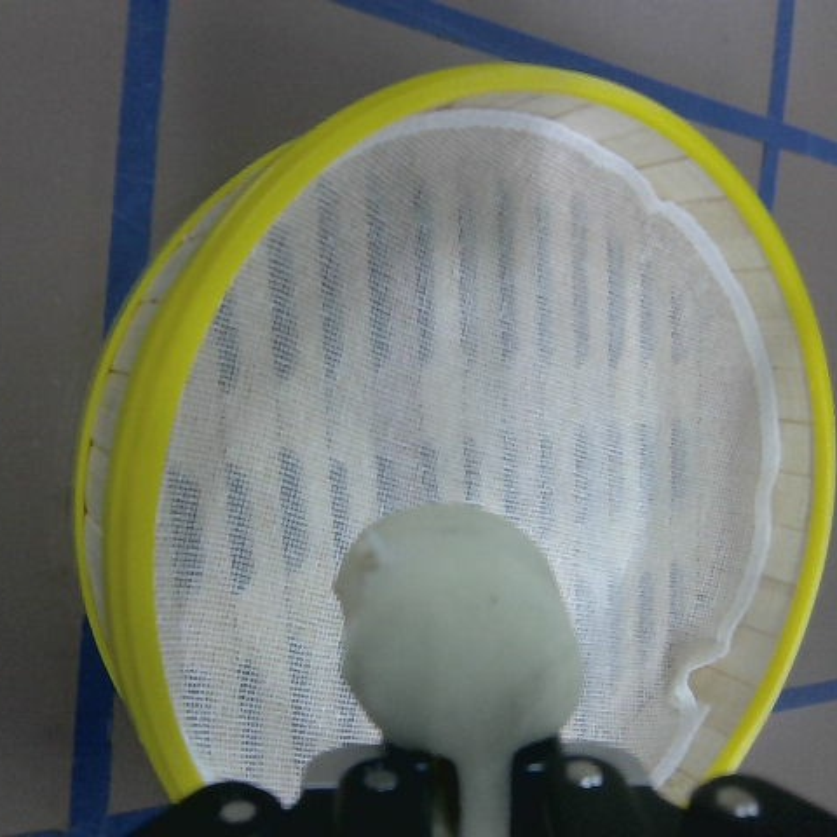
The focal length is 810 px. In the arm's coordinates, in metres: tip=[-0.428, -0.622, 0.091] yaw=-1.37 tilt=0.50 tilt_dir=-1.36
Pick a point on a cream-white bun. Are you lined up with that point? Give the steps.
Cream-white bun: at (454, 635)
Spot straight below the gripper: (339, 623)
Gap right in the image ≈ -0.012 m, after correcting for the viewing angle (in raw pixels, the point is right of the landing spot)
Gap up in the image ≈ 0.024 m
Image right, in the arm's axes = (cos(yaw), sin(yaw)) = (cos(-1.37), sin(-1.37)) = (0.199, -0.980)
Image up, in the arm's axes = (-sin(yaw), cos(yaw)) = (0.980, 0.199)
Move = gap right × image right + gap up × image up = -0.012 × (0.199, -0.980) + 0.024 × (0.980, 0.199) = (0.021, 0.017) m
New position = tip + move = (-0.428, -0.622) + (0.021, 0.017) = (-0.407, -0.605) m
Length of the move = √(0.021² + 0.017²) = 0.027 m
Lined up (within 0.02 m)? 0.027 ≥ 0.02, so no
